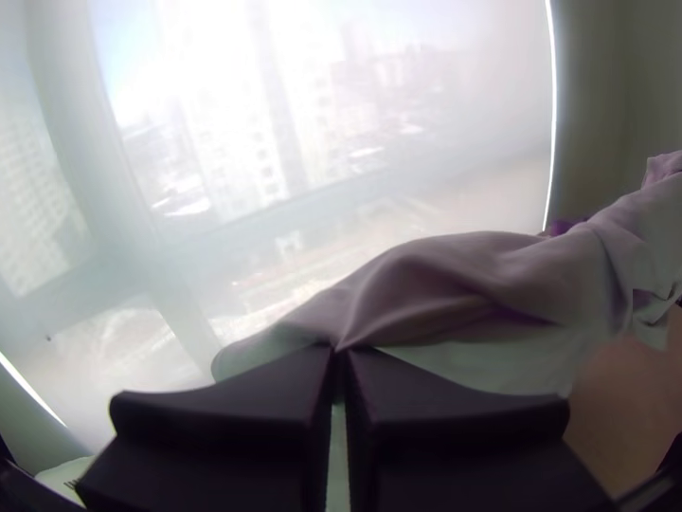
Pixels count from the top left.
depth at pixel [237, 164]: 23.5 inches
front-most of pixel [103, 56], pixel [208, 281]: Pixel [103, 56]
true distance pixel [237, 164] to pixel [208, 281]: 10.3 inches
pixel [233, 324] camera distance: 29.5 inches
